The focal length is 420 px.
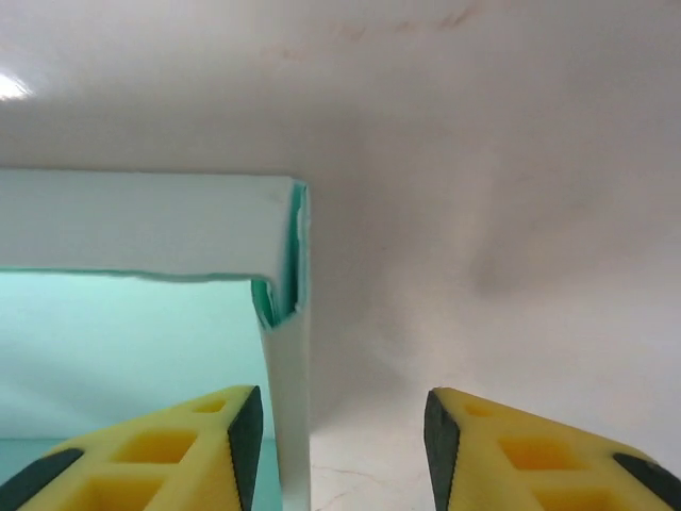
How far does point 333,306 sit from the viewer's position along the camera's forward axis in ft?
0.369

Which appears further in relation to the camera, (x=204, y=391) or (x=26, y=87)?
(x=204, y=391)

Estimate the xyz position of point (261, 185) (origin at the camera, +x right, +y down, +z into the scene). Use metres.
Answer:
(-0.015, -0.014, 0.083)

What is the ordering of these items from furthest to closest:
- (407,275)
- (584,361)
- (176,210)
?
(584,361), (407,275), (176,210)

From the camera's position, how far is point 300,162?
0.088m

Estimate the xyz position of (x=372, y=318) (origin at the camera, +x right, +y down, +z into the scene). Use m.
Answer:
(0.010, 0.018, 0.116)

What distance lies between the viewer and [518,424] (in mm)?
72

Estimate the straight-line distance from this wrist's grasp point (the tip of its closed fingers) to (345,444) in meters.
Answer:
0.069

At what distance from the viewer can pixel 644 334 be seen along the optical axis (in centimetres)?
12.4

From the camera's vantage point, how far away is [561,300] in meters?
0.114

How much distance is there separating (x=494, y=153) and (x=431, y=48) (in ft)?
0.086

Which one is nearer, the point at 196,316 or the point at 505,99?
the point at 505,99

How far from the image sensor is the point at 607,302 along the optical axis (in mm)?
115

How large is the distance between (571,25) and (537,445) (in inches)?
2.92

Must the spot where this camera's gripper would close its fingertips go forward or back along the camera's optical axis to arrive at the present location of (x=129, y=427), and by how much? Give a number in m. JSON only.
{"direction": "back", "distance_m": 0.024}

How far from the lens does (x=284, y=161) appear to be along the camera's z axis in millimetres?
88

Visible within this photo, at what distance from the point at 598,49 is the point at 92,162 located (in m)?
0.102

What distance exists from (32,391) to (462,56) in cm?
15.2

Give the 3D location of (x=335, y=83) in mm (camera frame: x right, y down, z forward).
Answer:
(-1, -33, 79)

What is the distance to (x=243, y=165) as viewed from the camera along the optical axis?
3.47 inches

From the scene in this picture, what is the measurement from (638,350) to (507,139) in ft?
0.291

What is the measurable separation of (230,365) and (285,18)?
93 millimetres

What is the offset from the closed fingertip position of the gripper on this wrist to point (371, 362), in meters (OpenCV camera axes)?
(0.009, -0.001, 0.033)

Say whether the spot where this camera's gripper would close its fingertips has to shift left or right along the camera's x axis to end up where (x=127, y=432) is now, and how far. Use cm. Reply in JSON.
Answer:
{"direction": "left", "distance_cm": 3.6}

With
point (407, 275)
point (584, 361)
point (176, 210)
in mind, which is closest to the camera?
point (176, 210)

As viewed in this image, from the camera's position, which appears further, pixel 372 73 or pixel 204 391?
pixel 204 391

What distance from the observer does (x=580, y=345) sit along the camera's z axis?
4.94 inches
